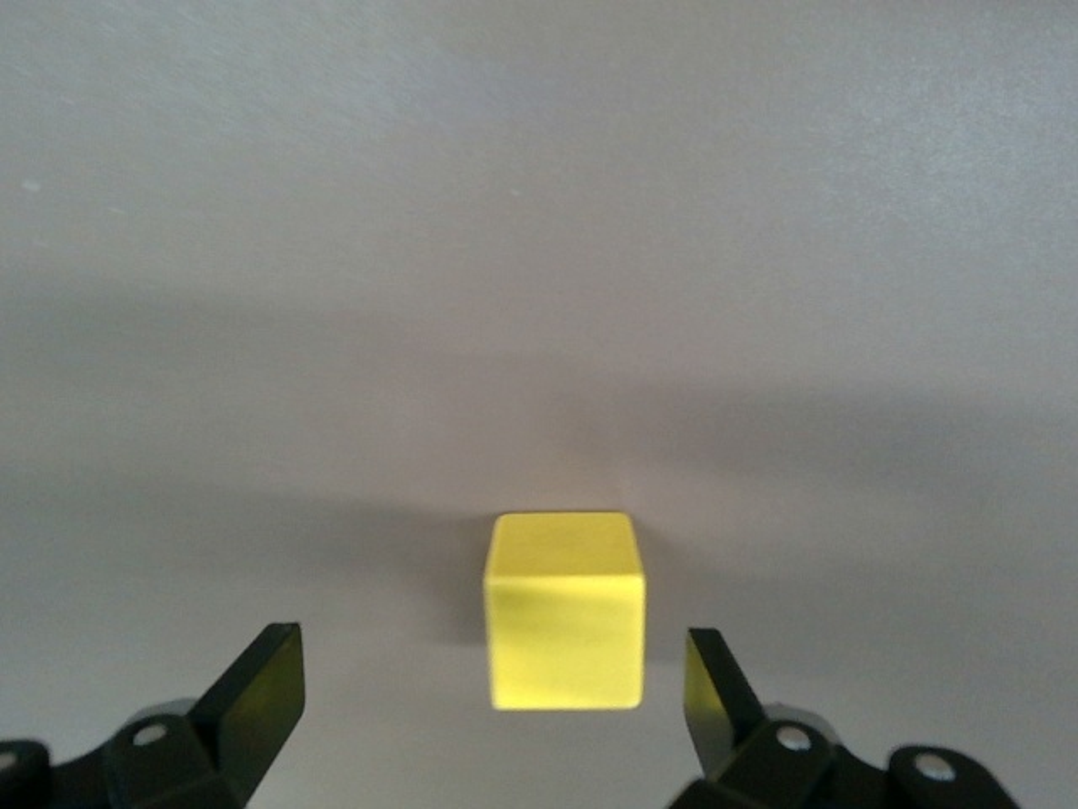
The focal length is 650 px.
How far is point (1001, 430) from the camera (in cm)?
24.2
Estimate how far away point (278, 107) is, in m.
0.21
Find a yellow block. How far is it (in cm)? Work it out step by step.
Location: (563, 582)
Edge pixels: (564, 513), (564, 708)
Apparent size = 708 - 513 = 195 px
Physical size ≈ 6.8 cm
Distance = focal length · physical size / apparent size = 650 · 6.8 / 195 = 22.7 cm
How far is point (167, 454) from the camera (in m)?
0.25
